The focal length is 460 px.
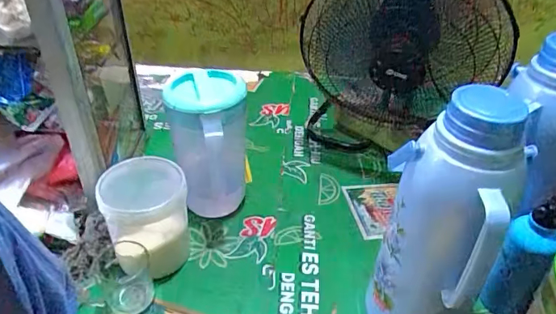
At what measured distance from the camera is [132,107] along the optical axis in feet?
3.15

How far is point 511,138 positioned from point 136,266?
20.09 inches

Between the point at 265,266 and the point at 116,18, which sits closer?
the point at 265,266

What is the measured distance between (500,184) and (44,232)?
0.65m

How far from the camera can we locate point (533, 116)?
22.44 inches

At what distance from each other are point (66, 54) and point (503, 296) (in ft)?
2.29

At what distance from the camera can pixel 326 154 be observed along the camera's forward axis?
0.95 metres

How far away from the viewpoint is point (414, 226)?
522 millimetres

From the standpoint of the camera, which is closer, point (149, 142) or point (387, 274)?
point (387, 274)

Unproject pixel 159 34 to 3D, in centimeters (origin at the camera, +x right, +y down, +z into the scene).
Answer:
(-49.4, -51.1, 191.6)

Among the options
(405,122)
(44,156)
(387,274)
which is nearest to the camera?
(387,274)

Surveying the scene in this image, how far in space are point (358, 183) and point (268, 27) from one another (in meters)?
1.16

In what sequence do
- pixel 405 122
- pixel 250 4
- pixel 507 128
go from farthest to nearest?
pixel 250 4
pixel 405 122
pixel 507 128

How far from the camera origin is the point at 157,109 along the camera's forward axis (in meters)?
1.05

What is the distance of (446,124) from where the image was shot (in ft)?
1.49

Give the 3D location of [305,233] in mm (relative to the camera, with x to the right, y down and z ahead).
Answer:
(47, 129, 776)

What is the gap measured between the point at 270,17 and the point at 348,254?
1307mm

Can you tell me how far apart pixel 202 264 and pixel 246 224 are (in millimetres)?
107

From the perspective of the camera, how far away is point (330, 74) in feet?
2.90

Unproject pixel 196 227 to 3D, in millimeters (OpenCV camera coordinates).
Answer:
(-139, 120, 786)

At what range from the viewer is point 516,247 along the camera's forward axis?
1.965 ft

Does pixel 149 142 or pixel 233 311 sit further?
pixel 149 142

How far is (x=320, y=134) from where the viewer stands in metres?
1.00
